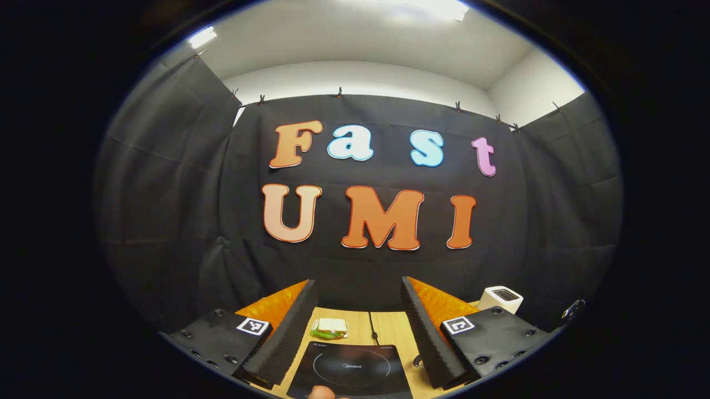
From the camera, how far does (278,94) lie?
1379 millimetres

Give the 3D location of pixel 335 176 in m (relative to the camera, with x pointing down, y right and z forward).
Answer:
(-0.125, -0.082, 0.792)

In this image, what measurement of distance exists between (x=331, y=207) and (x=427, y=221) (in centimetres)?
43.8

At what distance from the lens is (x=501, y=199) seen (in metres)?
0.70

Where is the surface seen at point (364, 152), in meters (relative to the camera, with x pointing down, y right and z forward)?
(-0.258, 0.054, 0.804)

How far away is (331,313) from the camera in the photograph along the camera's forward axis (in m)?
0.66

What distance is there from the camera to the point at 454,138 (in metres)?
0.78

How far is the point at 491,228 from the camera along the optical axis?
0.70 meters

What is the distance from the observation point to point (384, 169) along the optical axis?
782 mm

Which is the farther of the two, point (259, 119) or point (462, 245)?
point (259, 119)

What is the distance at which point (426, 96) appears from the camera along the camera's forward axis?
1271 millimetres

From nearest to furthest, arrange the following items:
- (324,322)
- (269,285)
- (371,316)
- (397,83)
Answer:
1. (324,322)
2. (371,316)
3. (269,285)
4. (397,83)

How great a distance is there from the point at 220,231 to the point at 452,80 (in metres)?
2.47

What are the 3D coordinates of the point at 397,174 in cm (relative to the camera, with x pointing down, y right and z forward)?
(-13.3, 19.9, 77.3)

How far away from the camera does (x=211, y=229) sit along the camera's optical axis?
65.5 cm

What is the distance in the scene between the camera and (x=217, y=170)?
0.74m

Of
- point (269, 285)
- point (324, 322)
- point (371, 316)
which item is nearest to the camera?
point (324, 322)

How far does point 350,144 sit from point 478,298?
3.831ft

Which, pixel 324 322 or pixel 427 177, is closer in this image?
pixel 324 322

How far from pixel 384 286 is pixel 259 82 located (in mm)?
2470

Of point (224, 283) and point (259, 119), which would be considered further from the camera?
point (259, 119)

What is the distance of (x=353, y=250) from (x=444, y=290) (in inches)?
21.53

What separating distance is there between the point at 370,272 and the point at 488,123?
1175 millimetres
